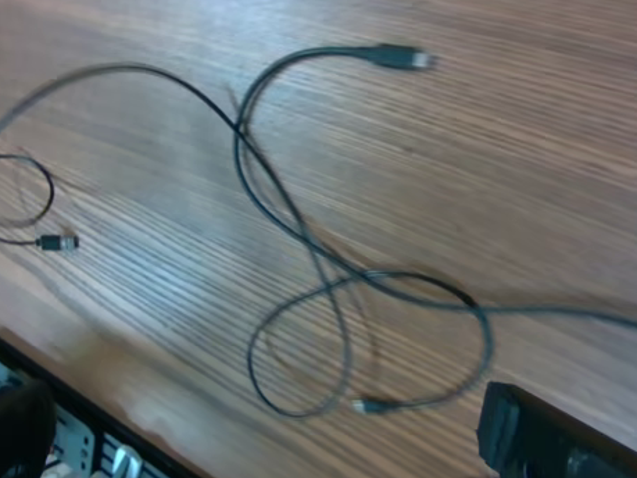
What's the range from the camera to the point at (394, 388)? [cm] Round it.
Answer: 31 cm
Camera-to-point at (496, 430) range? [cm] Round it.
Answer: 10 cm
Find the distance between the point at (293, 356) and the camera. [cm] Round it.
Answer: 34 cm
